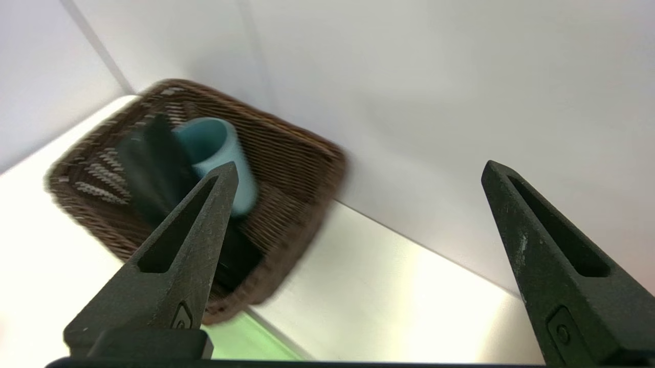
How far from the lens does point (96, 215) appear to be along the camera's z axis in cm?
31.4

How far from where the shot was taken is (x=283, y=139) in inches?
14.16

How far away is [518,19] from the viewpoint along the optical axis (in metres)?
0.17

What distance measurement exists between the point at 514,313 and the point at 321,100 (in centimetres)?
27.9

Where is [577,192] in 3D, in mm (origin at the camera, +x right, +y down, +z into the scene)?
(166, 5, 221)

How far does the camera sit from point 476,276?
13.88 inches

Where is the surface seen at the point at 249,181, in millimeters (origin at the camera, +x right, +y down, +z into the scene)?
(-98, -5, 404)

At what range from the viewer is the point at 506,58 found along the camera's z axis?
190mm

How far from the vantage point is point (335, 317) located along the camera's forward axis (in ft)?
1.12

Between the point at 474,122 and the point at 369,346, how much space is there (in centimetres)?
22.7

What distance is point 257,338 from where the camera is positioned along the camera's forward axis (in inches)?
12.96

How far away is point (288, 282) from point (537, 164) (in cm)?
26.5

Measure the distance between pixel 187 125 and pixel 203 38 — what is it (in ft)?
0.31

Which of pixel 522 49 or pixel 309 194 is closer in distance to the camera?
pixel 522 49

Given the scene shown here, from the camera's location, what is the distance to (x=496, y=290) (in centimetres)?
34.0

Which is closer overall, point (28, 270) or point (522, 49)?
point (522, 49)

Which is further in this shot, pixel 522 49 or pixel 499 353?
pixel 499 353

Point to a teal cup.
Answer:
(220, 154)
